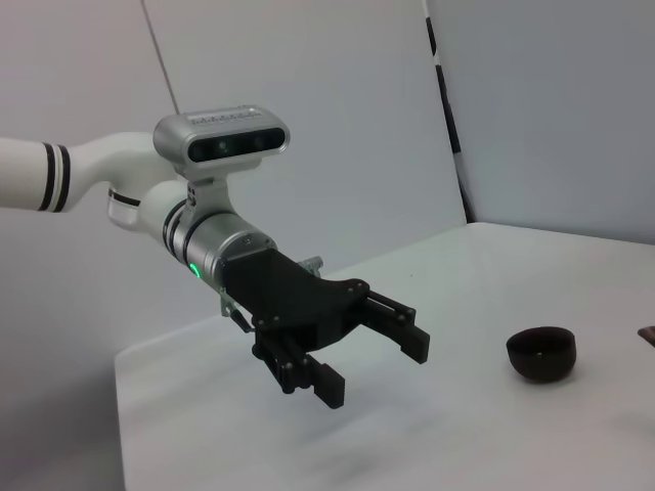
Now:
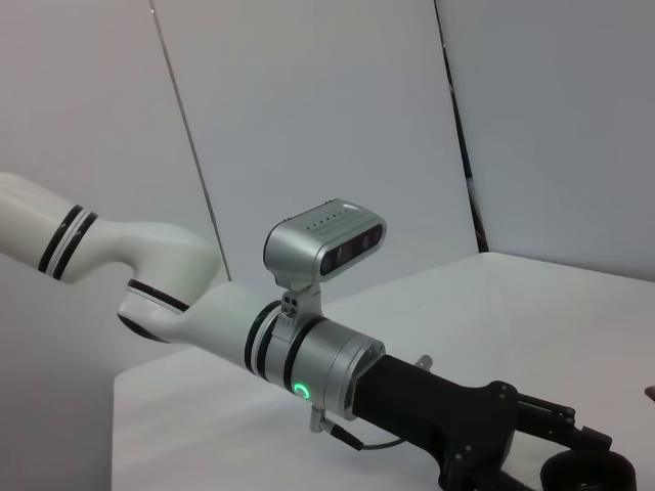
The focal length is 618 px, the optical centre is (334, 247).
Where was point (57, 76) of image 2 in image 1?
[45, 56]
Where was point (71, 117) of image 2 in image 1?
[60, 97]
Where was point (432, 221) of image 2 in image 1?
[421, 194]
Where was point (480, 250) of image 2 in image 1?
[468, 221]
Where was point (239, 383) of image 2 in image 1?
[239, 354]
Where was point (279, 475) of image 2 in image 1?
[285, 435]
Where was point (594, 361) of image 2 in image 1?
[582, 319]
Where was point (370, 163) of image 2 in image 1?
[359, 137]
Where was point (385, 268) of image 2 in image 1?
[376, 242]
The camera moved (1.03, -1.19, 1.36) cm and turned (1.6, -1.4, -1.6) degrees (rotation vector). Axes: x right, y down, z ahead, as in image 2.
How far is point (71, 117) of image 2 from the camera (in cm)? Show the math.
Match in image 1: (60, 97)
Lens distortion: small
With the camera's turn undone = (60, 97) rotated by (-1.6, 1.4, 1.6) degrees = (84, 109)
Parallax in x = 84 - 71 = 13 px
Pixels from centre = 84 - 334 = -250 px
Depth = (focal length × move right - pixels from centre × move ahead) / parallax = (618 × 1.03 - (-250) × 1.36) / 13 = (636.54 - (-340)) / 13 = 976.54 / 13 = 75.1 cm
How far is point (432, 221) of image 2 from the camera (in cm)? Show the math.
Match in image 1: (421, 194)
Lens distortion: small
With the camera's turn undone = (421, 194) rotated by (-1.6, 1.4, 1.6) degrees = (437, 214)
Parallax in y = 214 - 221 = -7 px, too small to triangulate
Depth by eye ≈ 96.8 cm
